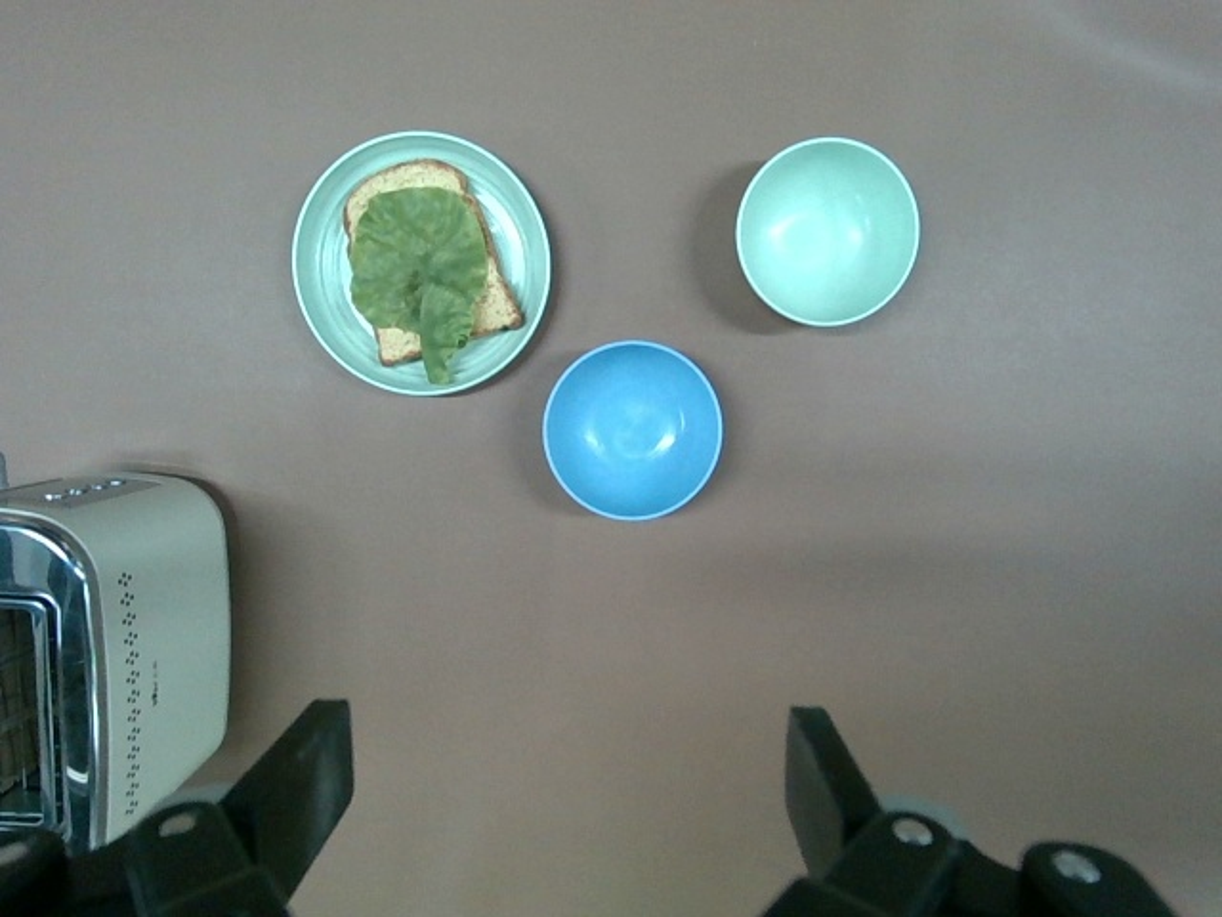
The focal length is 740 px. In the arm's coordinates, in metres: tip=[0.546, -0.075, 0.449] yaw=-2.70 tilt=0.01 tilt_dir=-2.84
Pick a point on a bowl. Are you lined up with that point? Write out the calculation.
Bowl: at (634, 411)
Going straight down, the gripper lands at: (598, 500)
Error right in the picture ≈ 0.031 m
Error up in the picture ≈ 0.067 m
Picture right, in the arm's axes = (cos(yaw), sin(yaw)) = (cos(-2.70), sin(-2.70)) = (-0.904, -0.427)
Picture up, in the arm's axes = (-sin(yaw), cos(yaw)) = (0.427, -0.904)
Move = error right * picture right + error up * picture up = 0.031 * (-0.904, -0.427) + 0.067 * (0.427, -0.904) = (0.001, -0.074) m
Target = tip + move = (0.546, -0.075) + (0.001, -0.074) = (0.547, -0.149) m
Length of the move = sqrt(0.001^2 + (-0.074)^2) = 0.074 m
Lined up (within 0.02 m)? 0.074 >= 0.02, so no
